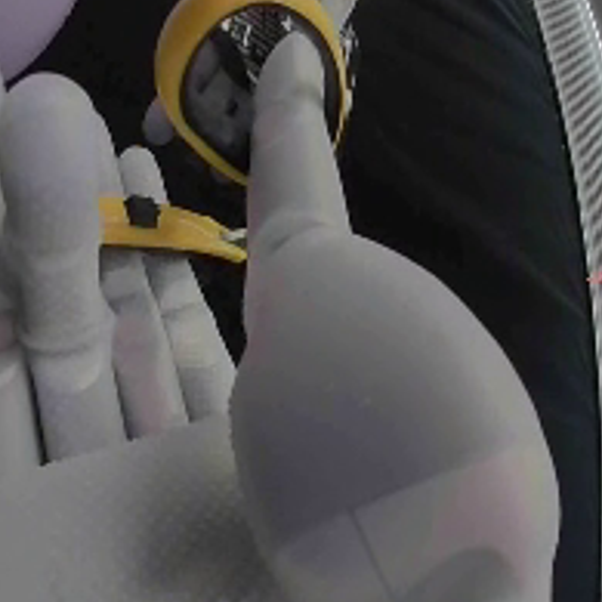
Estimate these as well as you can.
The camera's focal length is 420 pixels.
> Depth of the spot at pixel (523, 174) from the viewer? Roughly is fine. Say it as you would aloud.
Forty-six inches.
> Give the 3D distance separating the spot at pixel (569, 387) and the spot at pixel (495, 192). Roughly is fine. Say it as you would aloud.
Twenty-two inches.
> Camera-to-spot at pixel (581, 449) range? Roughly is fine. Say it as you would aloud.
Forty-seven inches.
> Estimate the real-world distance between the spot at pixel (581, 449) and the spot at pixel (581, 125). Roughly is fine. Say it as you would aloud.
Thirty-five inches.
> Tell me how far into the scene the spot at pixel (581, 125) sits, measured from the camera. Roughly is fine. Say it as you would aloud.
Forty-nine inches.
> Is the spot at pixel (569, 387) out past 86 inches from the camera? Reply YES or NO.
NO.
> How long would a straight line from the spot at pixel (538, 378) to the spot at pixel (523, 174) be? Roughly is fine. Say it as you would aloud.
Nineteen inches.
